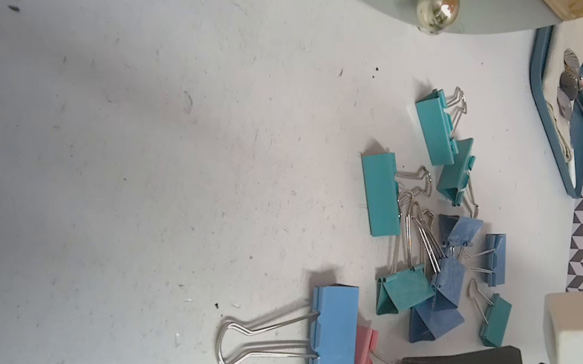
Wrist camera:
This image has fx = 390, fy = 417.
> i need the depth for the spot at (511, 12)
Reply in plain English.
9.2 inches, roughly.
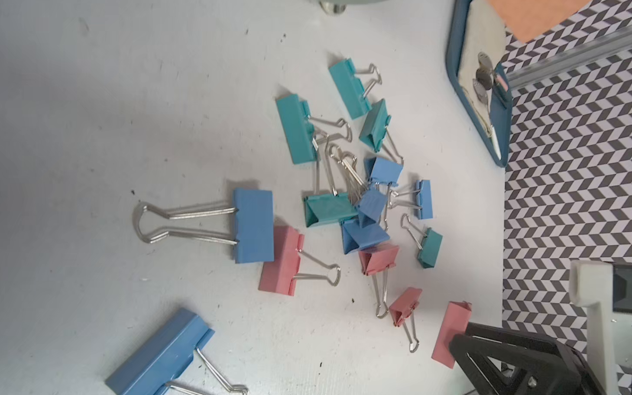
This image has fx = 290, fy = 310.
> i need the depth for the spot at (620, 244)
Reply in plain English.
20.2 inches, roughly.
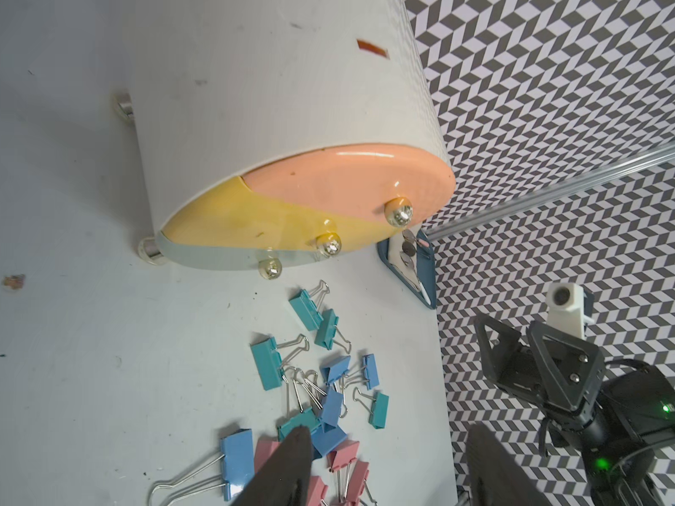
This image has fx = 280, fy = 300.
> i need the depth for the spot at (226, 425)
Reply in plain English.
11.5 inches, roughly.
